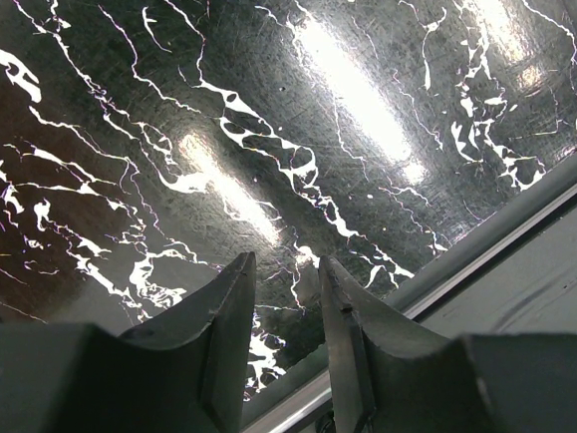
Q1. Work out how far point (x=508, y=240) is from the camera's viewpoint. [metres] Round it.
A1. about 0.32 m

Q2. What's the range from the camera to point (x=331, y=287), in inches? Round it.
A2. about 4 in

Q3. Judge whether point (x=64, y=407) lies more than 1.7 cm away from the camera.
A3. yep

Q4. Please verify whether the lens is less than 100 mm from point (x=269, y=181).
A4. nope

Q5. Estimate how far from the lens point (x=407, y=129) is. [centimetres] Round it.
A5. about 27 cm

